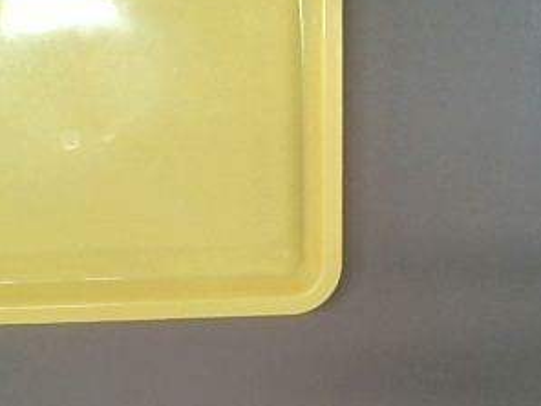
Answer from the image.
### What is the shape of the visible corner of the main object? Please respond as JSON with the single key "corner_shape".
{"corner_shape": "rounded"}

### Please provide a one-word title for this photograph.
Tray

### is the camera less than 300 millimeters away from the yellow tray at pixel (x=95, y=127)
No

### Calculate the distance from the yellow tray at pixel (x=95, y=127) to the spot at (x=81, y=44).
59 millimeters

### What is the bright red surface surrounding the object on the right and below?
The surface is grey, not red.

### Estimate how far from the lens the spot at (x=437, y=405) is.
566 millimeters

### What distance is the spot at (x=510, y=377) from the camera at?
566 millimeters

